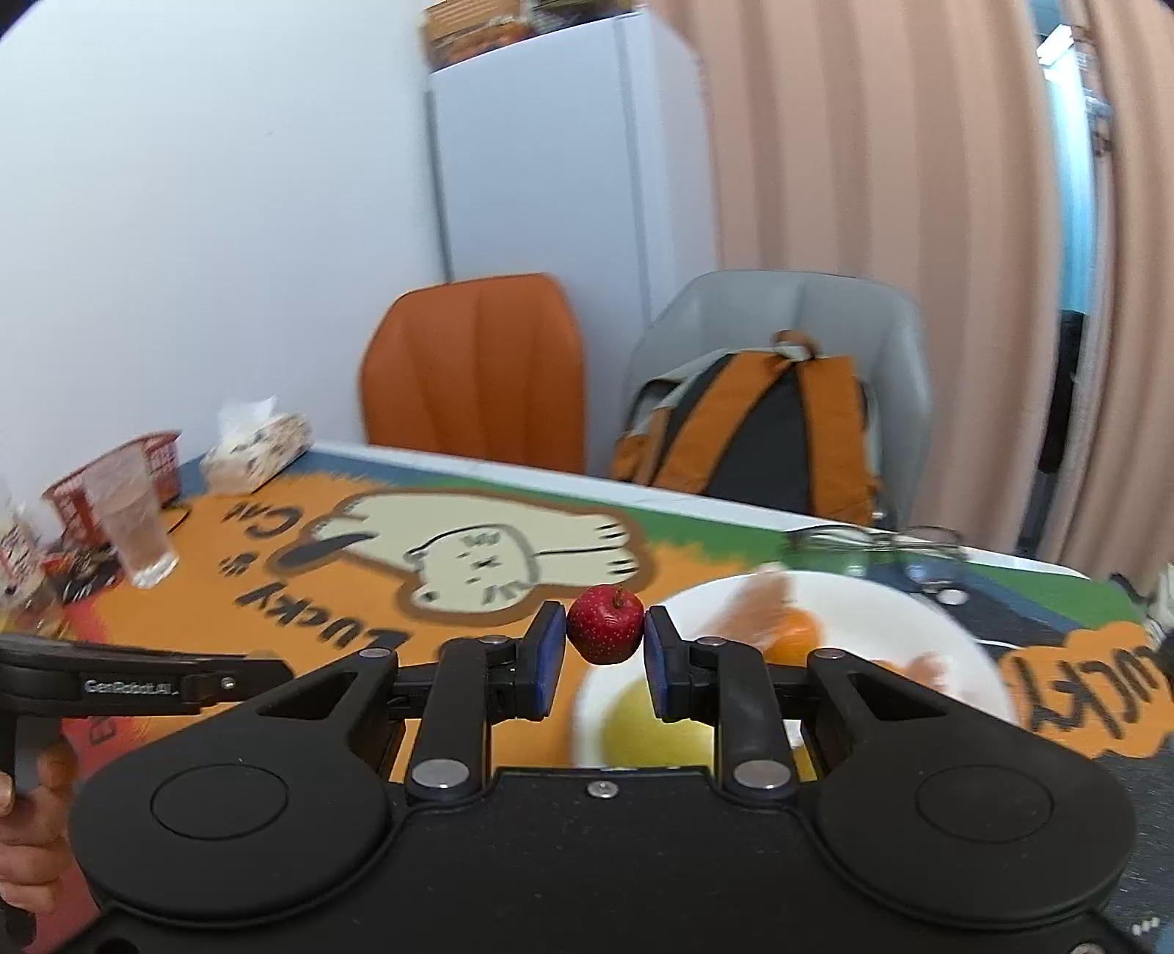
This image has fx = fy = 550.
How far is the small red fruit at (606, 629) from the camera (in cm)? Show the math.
Real size ≈ 1.9 cm
Endpoints: (606, 585), (606, 665)
Apparent size = 665 - 585 = 80 px
Distance = focal length · real size / apparent size = 550 · 1.9 / 80 = 13.1 cm
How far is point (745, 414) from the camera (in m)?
0.674
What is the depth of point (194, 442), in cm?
72.8
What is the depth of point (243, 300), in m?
0.770
